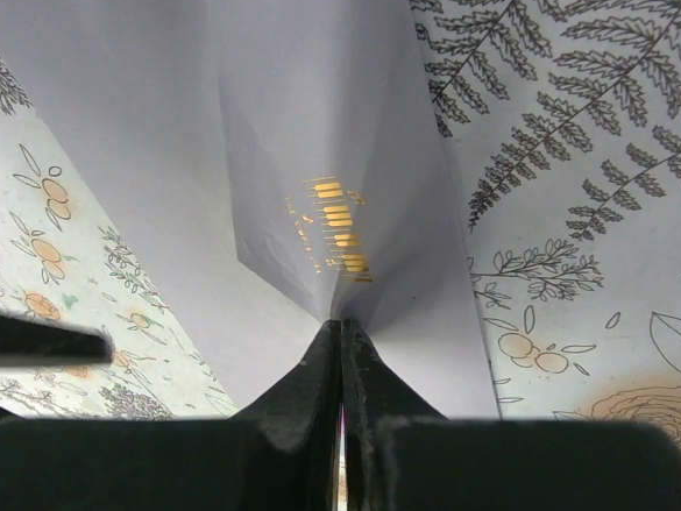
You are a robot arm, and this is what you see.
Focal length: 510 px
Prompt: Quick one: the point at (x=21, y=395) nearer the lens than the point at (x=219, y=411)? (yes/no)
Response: No

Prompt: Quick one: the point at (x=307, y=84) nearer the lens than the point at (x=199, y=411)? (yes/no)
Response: Yes

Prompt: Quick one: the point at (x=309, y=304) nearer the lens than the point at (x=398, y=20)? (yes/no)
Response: No

